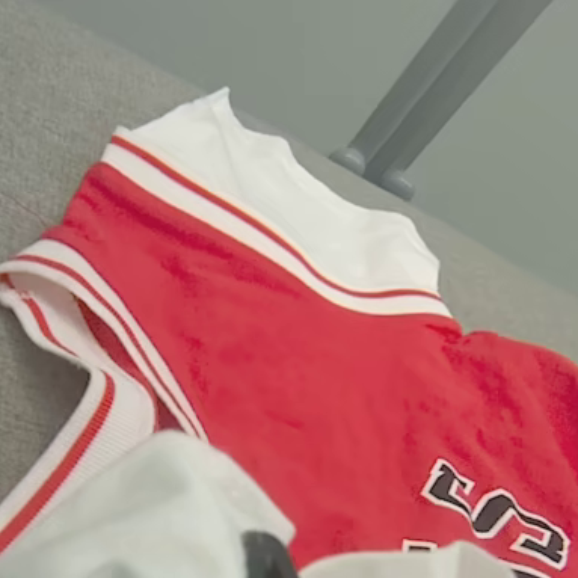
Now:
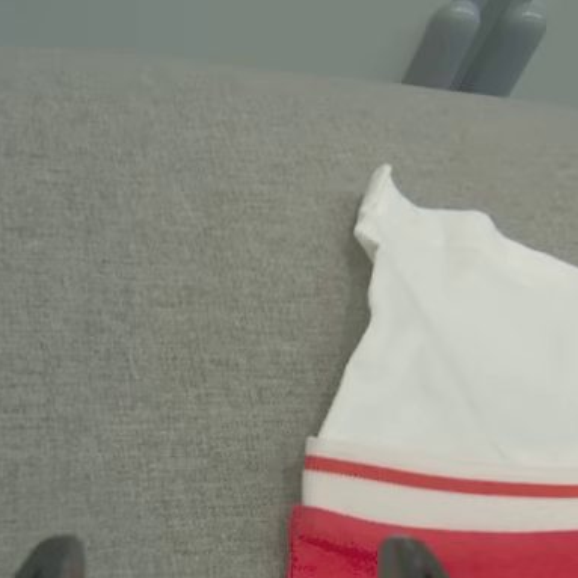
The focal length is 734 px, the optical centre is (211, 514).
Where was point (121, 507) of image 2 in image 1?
out of view
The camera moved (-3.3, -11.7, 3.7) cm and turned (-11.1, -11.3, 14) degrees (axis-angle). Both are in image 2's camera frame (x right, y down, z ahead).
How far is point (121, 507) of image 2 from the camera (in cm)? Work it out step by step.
Same point in image 1: out of view, so can't triangulate
Depth by eye ≈ 17.9 cm
